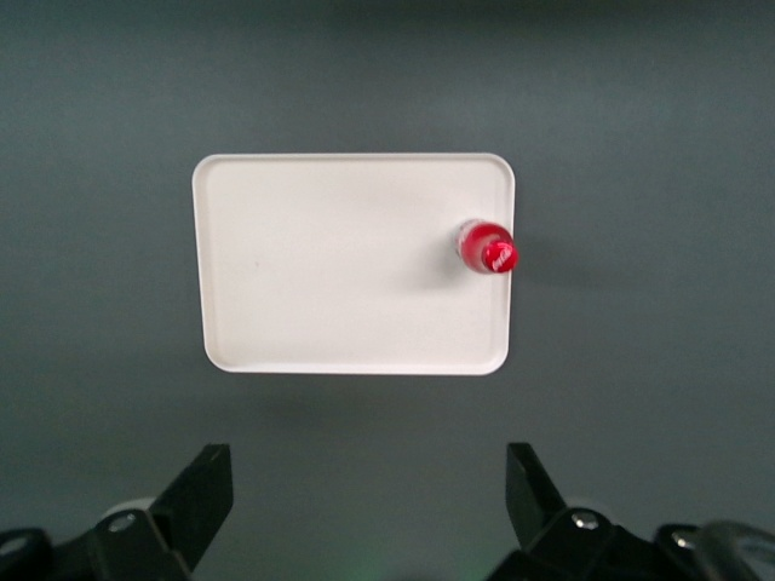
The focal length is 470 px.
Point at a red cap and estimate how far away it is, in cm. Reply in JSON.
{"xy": [499, 254], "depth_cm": 38.7}
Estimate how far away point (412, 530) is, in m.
0.636
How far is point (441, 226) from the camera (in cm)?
56.3
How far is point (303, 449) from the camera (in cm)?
61.8
